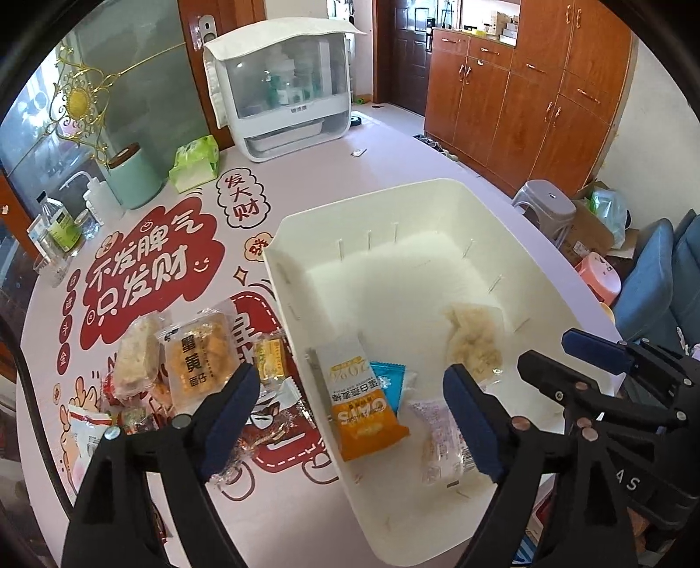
Q: Could you check if pixel (321, 495) is closer to the camera than 50cm?
1: Yes
2: No
A: 1: Yes
Q: Tell me how far into the scene pixel (473, 502) sits, measured from the camera.
1: 6.6cm
2: 17.8cm
3: 10.8cm
A: 2: 17.8cm
Q: Pixel (121, 239) nearer to the lens than pixel (458, 298)?
1: Yes
2: No
A: 2: No
